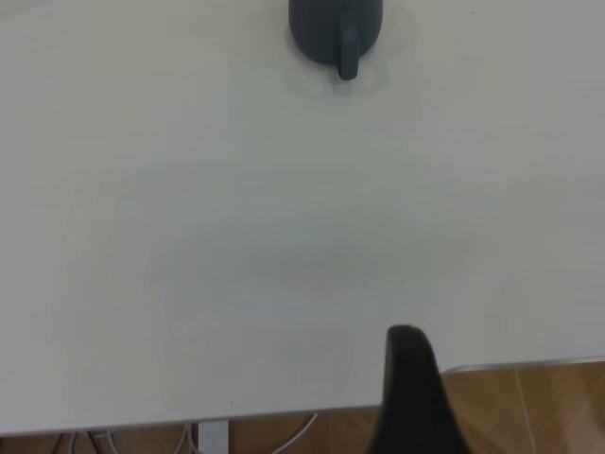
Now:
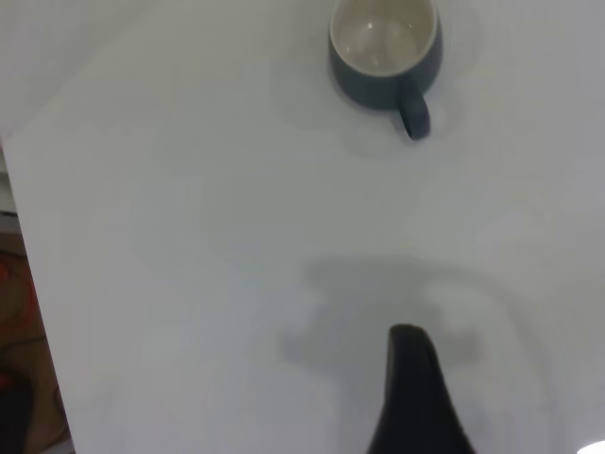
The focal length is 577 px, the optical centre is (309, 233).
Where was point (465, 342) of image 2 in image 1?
[348, 255]
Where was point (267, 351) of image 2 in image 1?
[154, 229]
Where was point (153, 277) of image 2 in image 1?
[66, 145]
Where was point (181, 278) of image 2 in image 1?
[93, 151]
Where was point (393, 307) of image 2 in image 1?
[289, 213]
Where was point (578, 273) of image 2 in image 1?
[463, 214]
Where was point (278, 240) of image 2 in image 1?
[198, 138]
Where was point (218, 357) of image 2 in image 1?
[102, 225]
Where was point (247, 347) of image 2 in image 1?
[134, 221]
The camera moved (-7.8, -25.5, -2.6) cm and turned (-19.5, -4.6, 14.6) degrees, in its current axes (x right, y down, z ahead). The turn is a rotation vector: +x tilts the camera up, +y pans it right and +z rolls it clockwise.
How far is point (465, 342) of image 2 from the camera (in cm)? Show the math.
In image 1: (348, 255)
Lens distortion: small
With the camera's turn undone = (348, 255) rotated by (19.5, 4.6, -14.6) degrees = (376, 37)
Parallax in y = 37 − 342 = -305 px
Pixels from centre = 37 − 233 = -196 px
Depth = (focal length × move down − pixels from centre × move ahead) / parallax = (577 × (-25.5) − (-196) × (-2.6)) / (-305) = (-14713.5 − 509.6) / (-305) = -15223.1 / (-305) = 49.9 cm
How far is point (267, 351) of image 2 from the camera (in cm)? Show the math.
In image 1: (154, 229)
Lens distortion: small
With the camera's turn undone = (154, 229) rotated by (19.5, 4.6, -14.6) degrees = (175, 64)
Parallax in y = 64 − 351 = -287 px
Pixels from centre = 64 − 233 = -169 px
Depth = (focal length × move down − pixels from centre × move ahead) / parallax = (577 × (-25.5) − (-169) × (-2.6)) / (-287) = (-14713.5 − 439.4) / (-287) = -15152.9 / (-287) = 52.8 cm
